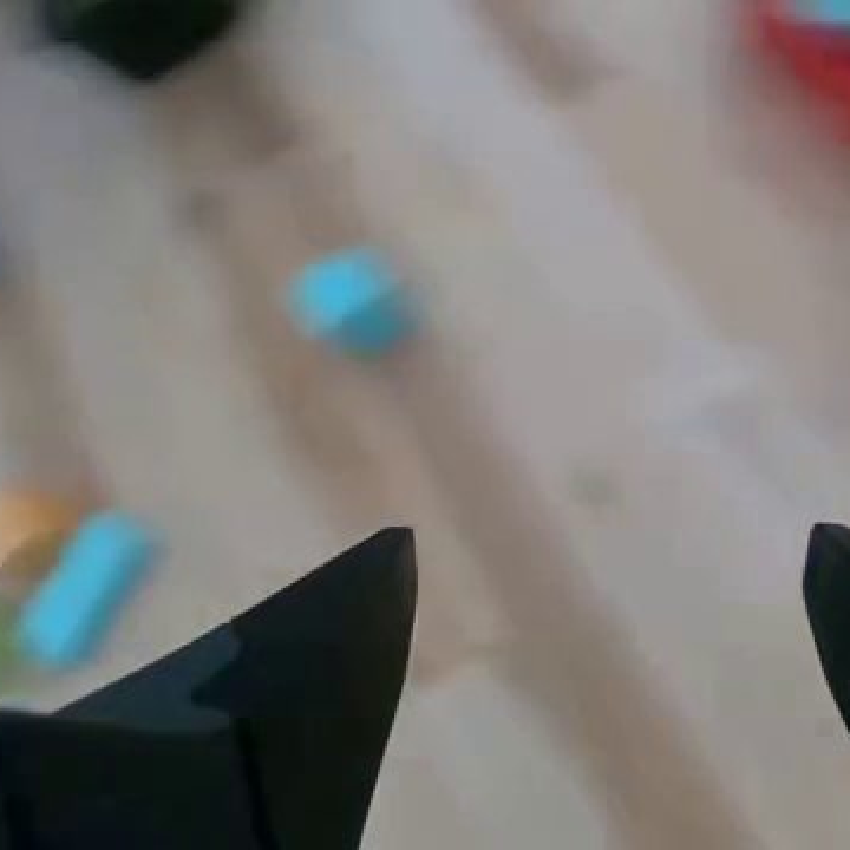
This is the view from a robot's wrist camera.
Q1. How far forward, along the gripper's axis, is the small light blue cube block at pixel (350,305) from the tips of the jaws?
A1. 20.9 centimeters.

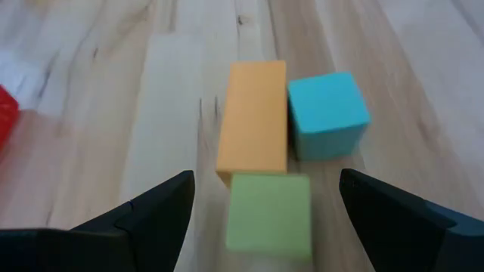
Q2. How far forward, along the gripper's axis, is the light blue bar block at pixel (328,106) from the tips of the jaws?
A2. 0.8 centimeters.

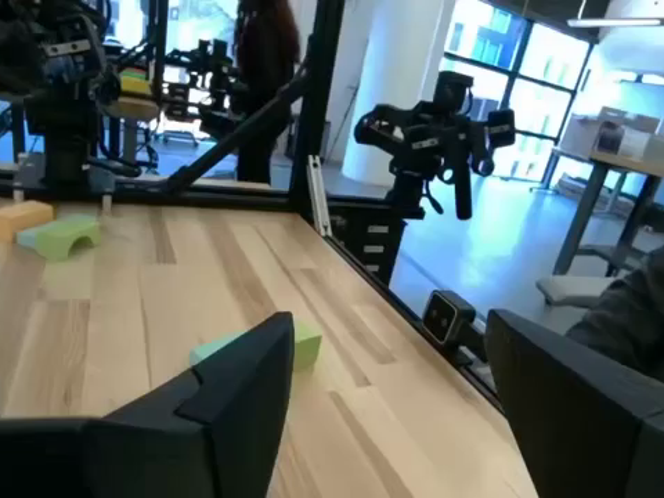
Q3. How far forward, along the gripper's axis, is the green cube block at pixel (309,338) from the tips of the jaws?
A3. 24.5 centimeters.

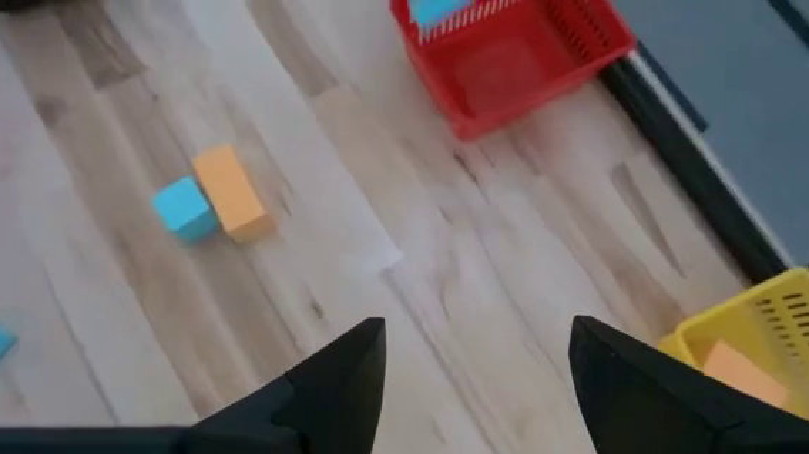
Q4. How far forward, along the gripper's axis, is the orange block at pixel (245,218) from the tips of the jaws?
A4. 20.4 centimeters.

